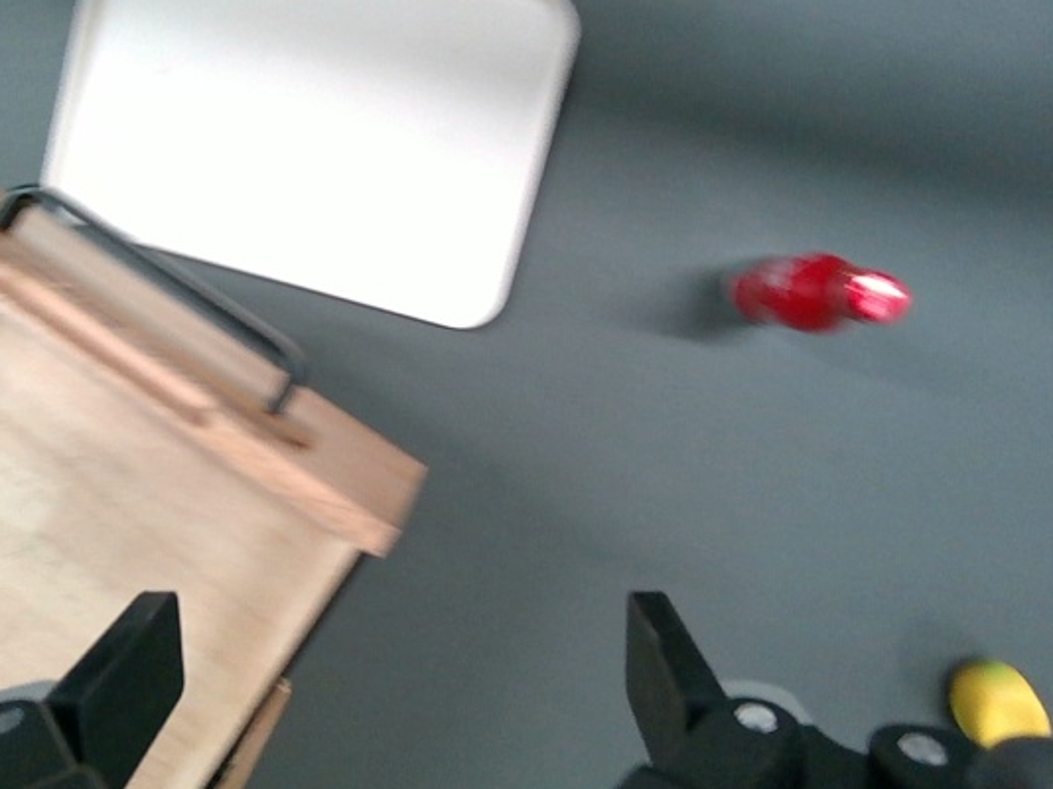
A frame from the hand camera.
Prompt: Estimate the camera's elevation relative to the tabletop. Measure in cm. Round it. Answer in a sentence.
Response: It's 61 cm up.

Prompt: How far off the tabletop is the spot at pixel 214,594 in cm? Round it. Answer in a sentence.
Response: It's 21 cm up.

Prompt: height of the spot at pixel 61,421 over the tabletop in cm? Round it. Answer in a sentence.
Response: It's 21 cm up.

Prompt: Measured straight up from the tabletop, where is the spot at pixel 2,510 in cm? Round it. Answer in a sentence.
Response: Its height is 21 cm.

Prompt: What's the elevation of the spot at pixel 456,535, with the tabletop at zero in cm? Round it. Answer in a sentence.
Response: Its height is 0 cm.

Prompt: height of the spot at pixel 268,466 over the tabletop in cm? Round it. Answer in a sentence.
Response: It's 30 cm up.

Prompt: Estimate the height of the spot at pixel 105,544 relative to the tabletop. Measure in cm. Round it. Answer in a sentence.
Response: Its height is 21 cm.

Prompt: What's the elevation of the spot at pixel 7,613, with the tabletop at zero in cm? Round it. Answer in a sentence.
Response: It's 21 cm up.

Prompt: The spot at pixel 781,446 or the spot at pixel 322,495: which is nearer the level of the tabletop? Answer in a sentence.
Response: It's the spot at pixel 781,446.

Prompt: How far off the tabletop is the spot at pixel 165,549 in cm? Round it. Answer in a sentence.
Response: It's 21 cm up.

